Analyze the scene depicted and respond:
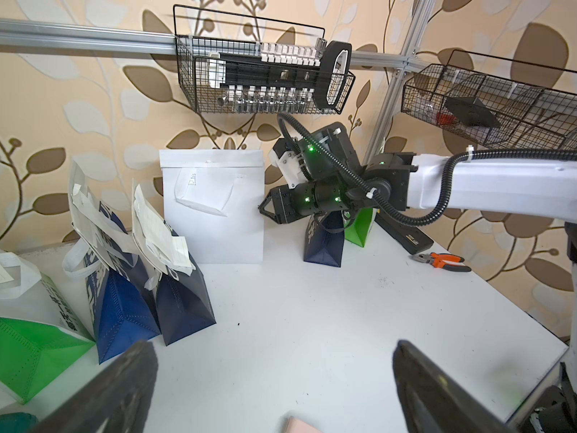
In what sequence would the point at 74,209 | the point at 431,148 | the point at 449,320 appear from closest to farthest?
the point at 74,209
the point at 449,320
the point at 431,148

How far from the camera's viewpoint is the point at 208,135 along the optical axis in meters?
0.636

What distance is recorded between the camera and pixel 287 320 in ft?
1.688

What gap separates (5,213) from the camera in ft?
1.639

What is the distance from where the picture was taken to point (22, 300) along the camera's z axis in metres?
0.325

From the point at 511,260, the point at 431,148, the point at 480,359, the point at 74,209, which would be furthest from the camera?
the point at 431,148

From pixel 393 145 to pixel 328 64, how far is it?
1.727 feet

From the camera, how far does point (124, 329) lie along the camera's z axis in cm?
39.5

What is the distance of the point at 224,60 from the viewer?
41.9 centimetres

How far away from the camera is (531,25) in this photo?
585mm

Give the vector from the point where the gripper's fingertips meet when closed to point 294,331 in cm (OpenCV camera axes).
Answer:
(1.7, 17.1, 40.6)

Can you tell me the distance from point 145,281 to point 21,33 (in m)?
0.433

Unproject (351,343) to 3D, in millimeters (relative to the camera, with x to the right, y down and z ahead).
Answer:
(126, 241, 501)

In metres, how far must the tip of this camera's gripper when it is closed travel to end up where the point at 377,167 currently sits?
0.303

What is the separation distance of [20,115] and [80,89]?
0.386ft

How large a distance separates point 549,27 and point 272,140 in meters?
0.666

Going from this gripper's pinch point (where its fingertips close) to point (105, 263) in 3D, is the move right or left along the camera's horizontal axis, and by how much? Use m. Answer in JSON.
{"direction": "left", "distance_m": 0.247}

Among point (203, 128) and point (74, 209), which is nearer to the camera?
point (74, 209)

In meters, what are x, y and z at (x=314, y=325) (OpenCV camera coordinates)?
(0.053, 0.216, 0.517)

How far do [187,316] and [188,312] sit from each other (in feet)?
0.034

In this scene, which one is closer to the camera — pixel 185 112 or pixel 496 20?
pixel 185 112

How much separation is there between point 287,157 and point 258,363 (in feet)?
1.164

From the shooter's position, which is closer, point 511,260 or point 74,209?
point 74,209

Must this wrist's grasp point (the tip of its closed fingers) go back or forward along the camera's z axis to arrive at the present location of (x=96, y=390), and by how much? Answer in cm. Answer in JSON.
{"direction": "back", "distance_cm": 3.0}

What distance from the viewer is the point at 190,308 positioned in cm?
40.9

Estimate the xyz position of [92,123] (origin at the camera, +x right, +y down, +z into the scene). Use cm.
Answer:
(-42.1, -18.8, 49.3)

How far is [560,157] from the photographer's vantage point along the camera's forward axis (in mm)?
267
